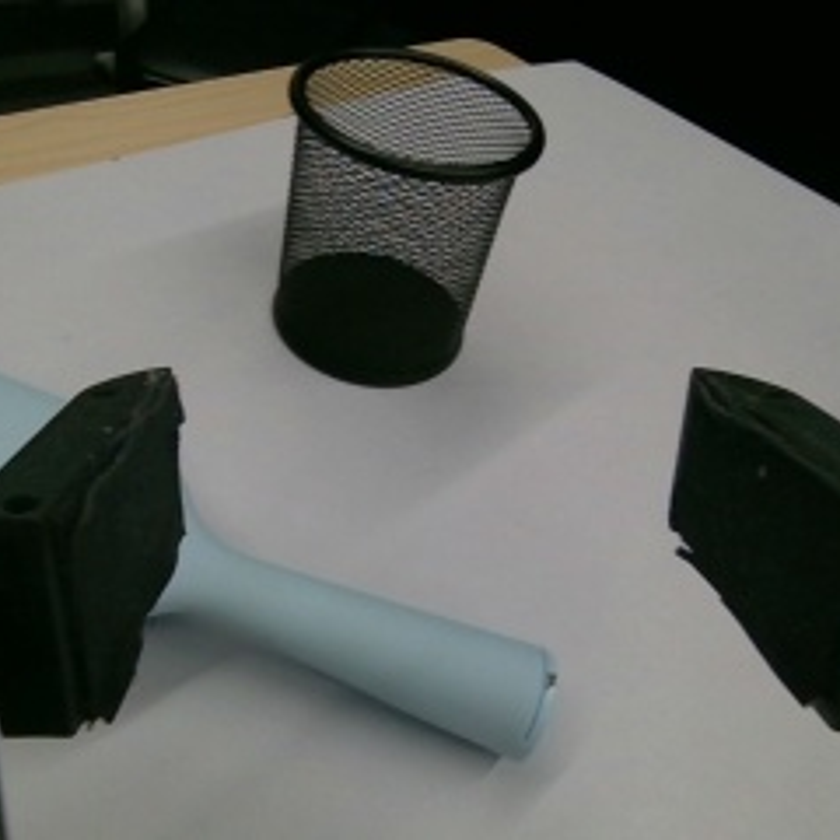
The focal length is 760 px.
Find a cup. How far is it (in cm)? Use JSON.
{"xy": [421, 138], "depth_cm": 30.9}
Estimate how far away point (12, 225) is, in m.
0.333
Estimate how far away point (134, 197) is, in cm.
36.3
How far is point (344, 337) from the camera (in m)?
0.290
